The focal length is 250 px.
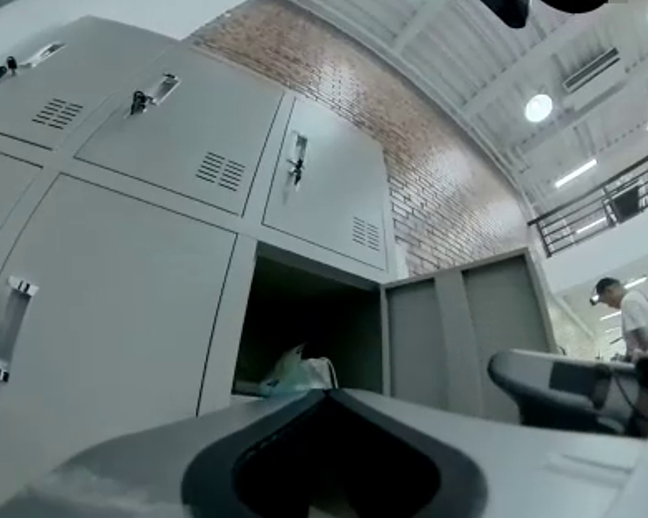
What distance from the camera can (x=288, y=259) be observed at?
38.1 cm

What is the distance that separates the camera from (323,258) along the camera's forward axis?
40.4cm

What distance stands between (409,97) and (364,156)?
2824 millimetres

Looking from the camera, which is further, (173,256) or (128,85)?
(128,85)

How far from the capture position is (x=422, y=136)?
7.183 ft

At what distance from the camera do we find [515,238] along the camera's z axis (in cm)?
277.3

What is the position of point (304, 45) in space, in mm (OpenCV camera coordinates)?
(-150, -1877, 1805)

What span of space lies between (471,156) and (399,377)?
363.2cm

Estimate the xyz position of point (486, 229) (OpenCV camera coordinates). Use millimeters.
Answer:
(1515, -271, 2127)

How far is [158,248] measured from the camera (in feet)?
0.880

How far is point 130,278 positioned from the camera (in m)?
0.237

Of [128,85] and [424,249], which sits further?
[424,249]

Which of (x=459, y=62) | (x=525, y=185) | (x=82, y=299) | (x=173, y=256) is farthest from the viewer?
(x=525, y=185)

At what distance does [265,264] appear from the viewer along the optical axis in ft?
1.266

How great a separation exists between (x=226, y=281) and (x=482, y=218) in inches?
100.86

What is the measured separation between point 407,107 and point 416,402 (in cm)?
288.2

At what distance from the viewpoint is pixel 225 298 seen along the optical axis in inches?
11.48

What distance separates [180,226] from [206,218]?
0.039 meters

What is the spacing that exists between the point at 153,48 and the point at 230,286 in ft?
1.860

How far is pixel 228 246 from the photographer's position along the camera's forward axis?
1.054 ft

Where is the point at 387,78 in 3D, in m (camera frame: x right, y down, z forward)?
(0.774, -2.136, 2.566)

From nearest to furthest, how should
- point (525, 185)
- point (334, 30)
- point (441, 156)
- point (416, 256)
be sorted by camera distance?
1. point (416, 256)
2. point (441, 156)
3. point (334, 30)
4. point (525, 185)

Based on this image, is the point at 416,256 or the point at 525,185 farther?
the point at 525,185
